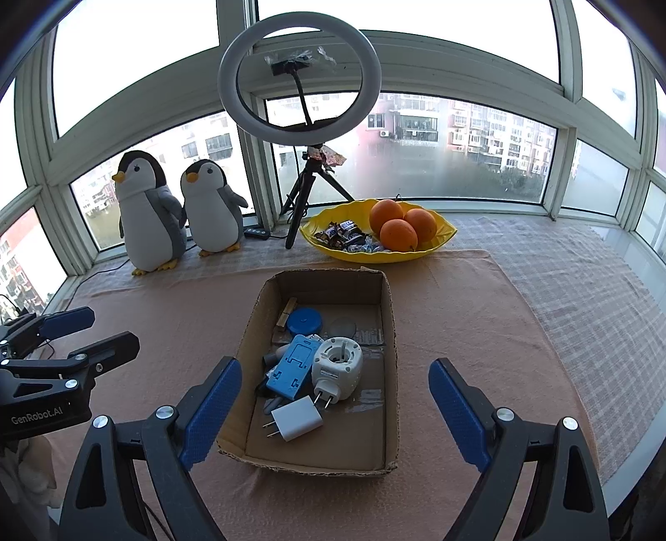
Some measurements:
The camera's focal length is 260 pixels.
> Scanning this photo from bottom to top, which do you reach first, the wooden clothespin or the white charger?
the white charger
> If something struck the pink cloth at (x=479, y=316) on its left as seen in the photo, would the pink cloth at (x=479, y=316) move toward the edge or the middle of the frame?
the edge
> Does hugging the right side of the frame give more or less clearance from the pink cloth at (x=479, y=316) than hugging the left side?
less
